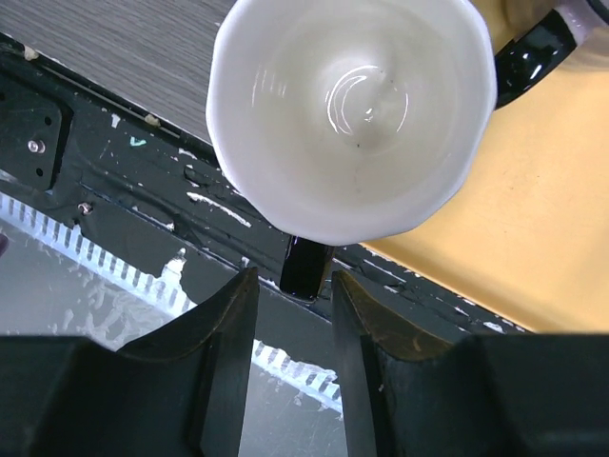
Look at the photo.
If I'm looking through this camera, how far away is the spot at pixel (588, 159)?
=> 0.192 m
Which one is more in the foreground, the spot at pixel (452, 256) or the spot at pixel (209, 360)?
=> the spot at pixel (209, 360)
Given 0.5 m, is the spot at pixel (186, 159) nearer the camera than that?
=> yes
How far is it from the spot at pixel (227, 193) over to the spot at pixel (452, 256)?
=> 0.148 m
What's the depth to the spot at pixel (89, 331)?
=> 0.320 m
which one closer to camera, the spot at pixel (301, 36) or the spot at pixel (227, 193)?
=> the spot at pixel (301, 36)
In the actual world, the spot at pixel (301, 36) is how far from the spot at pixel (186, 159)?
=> 0.162 m
